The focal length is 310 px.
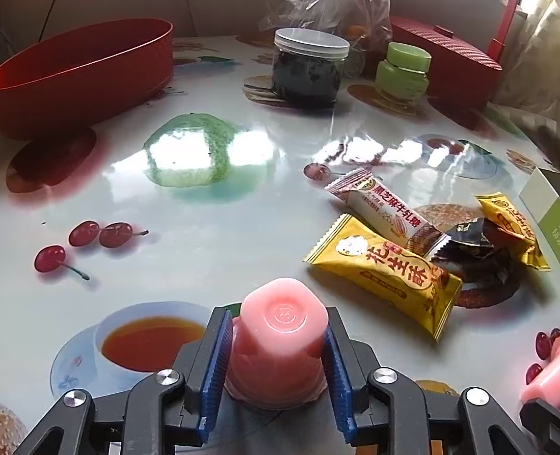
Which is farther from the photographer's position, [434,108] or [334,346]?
[434,108]

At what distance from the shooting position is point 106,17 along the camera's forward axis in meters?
0.356

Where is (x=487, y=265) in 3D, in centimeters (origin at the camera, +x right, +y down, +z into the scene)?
(13.7, 2.4, 17.3)

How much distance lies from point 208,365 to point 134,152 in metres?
0.173

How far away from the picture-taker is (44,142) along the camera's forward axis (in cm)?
20.3

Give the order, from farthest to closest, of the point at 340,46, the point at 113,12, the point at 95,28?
the point at 113,12 → the point at 95,28 → the point at 340,46

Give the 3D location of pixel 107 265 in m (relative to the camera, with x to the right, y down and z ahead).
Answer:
(-0.088, 0.019, 0.142)

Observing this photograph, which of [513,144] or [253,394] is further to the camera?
[513,144]

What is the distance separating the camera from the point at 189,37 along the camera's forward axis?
403 mm

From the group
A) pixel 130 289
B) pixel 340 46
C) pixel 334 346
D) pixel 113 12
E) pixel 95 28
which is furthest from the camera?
pixel 113 12

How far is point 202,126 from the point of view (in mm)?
231

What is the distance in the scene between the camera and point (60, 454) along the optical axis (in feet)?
0.137

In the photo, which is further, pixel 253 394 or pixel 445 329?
pixel 445 329

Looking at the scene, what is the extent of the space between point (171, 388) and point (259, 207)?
123mm

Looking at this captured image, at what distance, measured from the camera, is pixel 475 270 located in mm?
169

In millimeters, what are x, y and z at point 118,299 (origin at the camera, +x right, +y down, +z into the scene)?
(-76, 34, 131)

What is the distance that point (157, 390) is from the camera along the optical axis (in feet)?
0.228

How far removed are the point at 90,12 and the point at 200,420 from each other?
0.551 metres

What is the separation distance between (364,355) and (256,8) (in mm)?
510

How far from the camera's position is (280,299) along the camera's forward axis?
10.5 cm

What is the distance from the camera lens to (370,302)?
14.8 cm

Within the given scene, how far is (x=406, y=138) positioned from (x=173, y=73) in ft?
0.827

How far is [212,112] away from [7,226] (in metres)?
0.183
